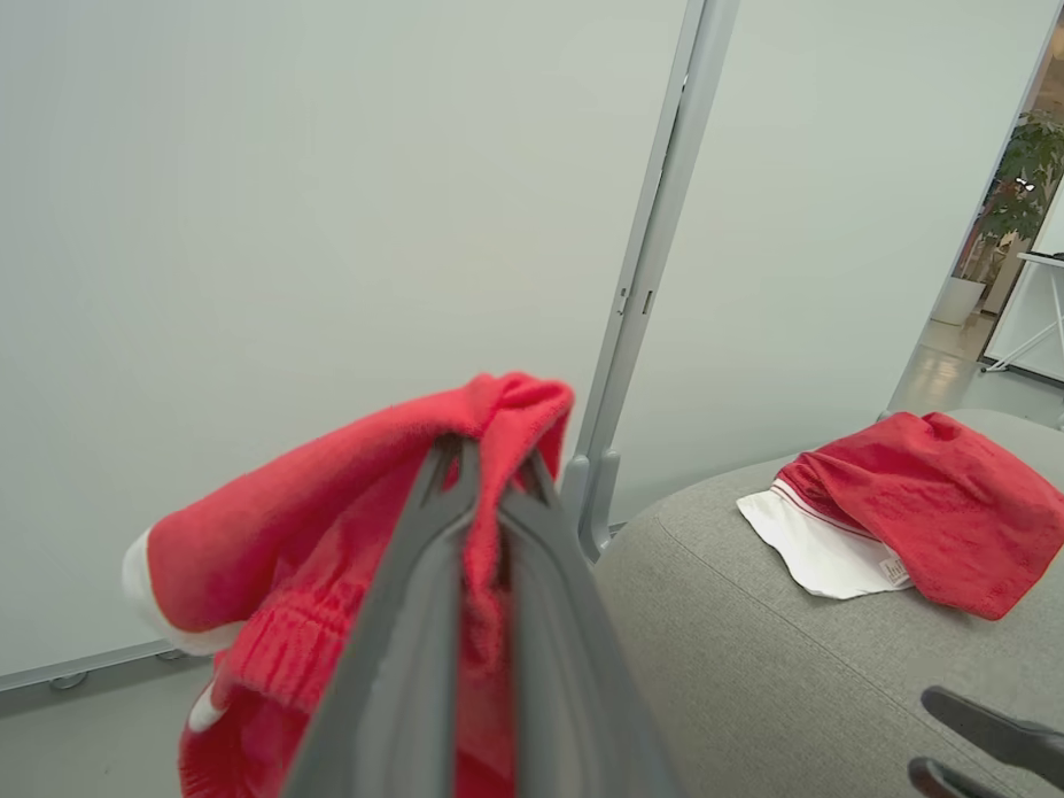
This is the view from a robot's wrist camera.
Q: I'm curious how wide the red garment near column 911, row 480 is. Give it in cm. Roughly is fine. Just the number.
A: 12
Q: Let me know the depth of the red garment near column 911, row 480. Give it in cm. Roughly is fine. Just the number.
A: 47
